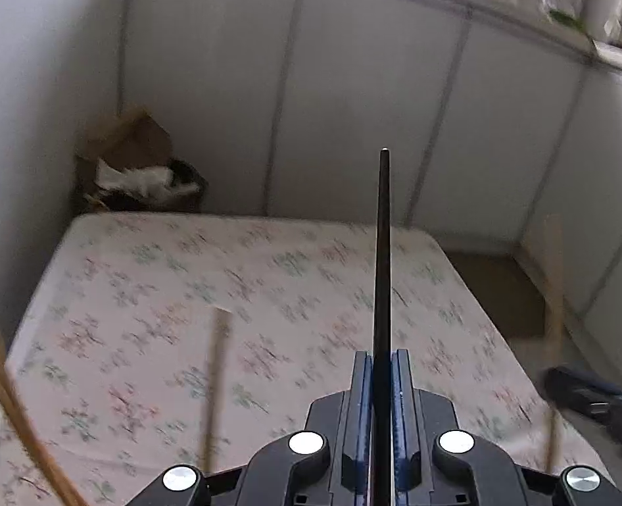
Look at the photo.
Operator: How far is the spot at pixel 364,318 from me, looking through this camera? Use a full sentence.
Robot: Seen from the camera, the spot at pixel 364,318 lies at a depth of 48.1 centimeters.
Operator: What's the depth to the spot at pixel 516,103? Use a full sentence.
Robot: The spot at pixel 516,103 lies at roughly 93.5 centimeters from the camera.
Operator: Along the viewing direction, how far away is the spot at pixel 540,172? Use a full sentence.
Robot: The range from the camera to the spot at pixel 540,172 is 105.6 centimeters.
